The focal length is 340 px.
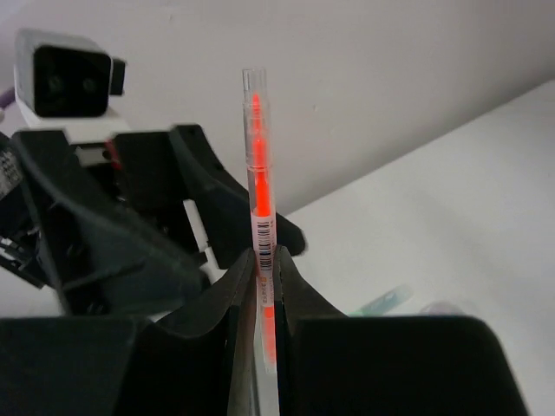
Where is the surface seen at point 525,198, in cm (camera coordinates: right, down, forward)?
(37.2, -1.9, 51.2)

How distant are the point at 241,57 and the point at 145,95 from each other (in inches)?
7.28

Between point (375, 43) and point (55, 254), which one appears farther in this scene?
point (375, 43)

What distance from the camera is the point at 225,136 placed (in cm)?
67.4

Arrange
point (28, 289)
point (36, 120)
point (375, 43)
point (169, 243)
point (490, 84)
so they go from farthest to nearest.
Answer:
point (28, 289) > point (490, 84) > point (375, 43) > point (36, 120) > point (169, 243)

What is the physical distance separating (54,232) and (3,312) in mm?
925

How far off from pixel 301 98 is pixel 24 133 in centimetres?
54.4

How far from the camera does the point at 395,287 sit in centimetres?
51.6

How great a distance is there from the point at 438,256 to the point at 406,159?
252 mm

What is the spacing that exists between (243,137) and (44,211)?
543 millimetres

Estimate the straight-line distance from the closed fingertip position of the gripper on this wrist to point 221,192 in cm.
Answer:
7.2

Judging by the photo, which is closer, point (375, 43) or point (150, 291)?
point (150, 291)

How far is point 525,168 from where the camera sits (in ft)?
1.796

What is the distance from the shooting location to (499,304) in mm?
431

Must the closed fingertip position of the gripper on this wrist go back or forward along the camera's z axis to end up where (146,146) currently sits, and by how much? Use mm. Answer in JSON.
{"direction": "forward", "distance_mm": 65}

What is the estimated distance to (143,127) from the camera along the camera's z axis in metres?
0.642

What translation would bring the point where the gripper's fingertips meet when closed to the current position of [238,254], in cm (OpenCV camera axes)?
(-2.0, 0.8, 6.4)

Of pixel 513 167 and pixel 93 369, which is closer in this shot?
pixel 93 369

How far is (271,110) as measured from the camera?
0.654 m

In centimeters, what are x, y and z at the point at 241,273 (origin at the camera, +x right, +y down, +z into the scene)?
(-1.2, 2.0, 11.0)

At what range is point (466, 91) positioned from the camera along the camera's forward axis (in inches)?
26.61

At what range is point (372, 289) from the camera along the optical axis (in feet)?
1.747

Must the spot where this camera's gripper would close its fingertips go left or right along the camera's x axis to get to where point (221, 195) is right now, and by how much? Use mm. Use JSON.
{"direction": "left", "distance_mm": 30}

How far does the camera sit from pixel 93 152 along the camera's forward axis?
19.2 cm

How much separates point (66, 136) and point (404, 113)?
651mm

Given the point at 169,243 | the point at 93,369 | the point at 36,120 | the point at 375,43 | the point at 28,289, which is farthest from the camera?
the point at 28,289

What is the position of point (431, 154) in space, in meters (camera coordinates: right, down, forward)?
(0.299, -0.110, 0.669)
